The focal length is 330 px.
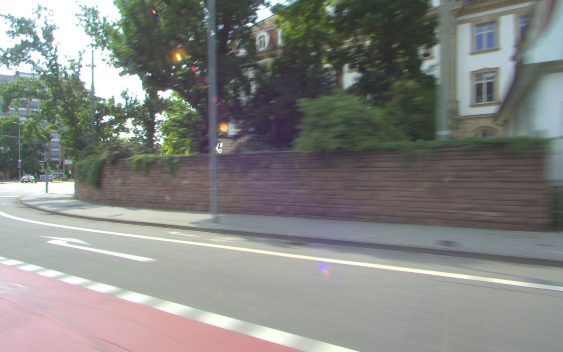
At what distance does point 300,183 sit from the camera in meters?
11.9

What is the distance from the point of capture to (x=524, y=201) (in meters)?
8.87

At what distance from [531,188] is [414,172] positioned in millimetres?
2830

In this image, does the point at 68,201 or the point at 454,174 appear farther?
the point at 68,201

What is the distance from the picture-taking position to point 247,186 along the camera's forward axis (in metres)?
13.0

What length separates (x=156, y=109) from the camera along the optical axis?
31252 mm

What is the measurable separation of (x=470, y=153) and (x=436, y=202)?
5.24 ft

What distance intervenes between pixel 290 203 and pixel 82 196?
16133 millimetres

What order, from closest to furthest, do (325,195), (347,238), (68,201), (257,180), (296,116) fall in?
1. (347,238)
2. (325,195)
3. (257,180)
4. (296,116)
5. (68,201)

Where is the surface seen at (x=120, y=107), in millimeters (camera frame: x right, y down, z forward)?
(-14116, -5807, 28361)

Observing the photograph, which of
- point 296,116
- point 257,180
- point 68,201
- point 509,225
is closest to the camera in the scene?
point 509,225

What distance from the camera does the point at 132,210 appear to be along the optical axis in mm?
14808

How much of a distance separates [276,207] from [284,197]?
0.51 meters

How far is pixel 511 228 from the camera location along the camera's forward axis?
900 cm

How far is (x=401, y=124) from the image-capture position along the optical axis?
1450 centimetres

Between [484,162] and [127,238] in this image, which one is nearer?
[127,238]

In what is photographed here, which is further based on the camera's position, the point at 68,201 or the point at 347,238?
the point at 68,201

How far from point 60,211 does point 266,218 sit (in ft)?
35.0

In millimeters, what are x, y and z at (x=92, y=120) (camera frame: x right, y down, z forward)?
(-16361, -4631, 27958)

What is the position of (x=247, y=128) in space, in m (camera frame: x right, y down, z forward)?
(-1.39, -1.86, 13.37)

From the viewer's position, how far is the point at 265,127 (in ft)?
47.6

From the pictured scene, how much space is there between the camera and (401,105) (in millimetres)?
14698

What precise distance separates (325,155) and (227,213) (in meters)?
4.79
